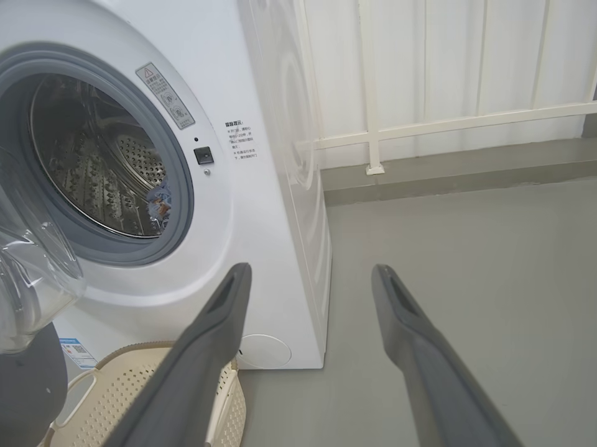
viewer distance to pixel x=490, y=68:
114.2 centimeters
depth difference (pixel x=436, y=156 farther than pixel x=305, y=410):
78.4 centimeters
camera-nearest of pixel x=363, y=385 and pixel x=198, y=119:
Pixel x=198, y=119
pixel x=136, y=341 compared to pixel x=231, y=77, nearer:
Pixel x=231, y=77
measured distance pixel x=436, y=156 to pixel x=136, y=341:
127.8 centimeters
